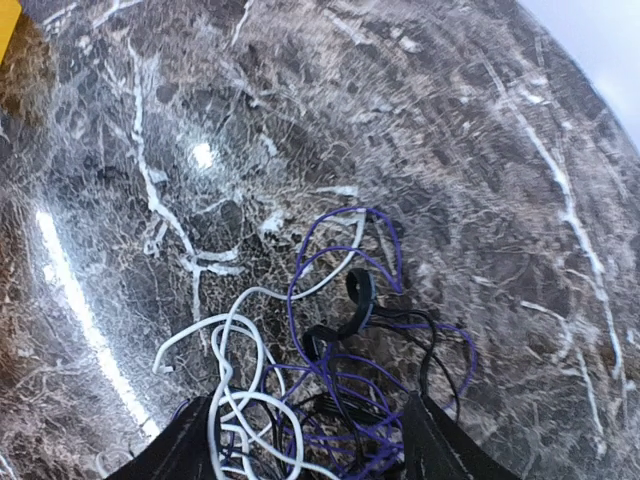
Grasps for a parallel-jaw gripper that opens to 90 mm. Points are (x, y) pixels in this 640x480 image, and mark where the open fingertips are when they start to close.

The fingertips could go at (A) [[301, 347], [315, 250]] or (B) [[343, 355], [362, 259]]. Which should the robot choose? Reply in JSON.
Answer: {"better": "B", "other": "misses"}

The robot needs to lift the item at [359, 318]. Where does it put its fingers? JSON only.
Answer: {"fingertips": [[324, 300], [372, 337]]}

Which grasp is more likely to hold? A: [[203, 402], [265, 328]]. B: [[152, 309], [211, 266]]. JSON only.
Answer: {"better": "A", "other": "misses"}

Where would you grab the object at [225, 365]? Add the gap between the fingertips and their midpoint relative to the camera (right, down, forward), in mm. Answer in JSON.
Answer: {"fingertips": [[193, 358], [267, 283]], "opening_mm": 55, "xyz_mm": [-41, 41, 166]}

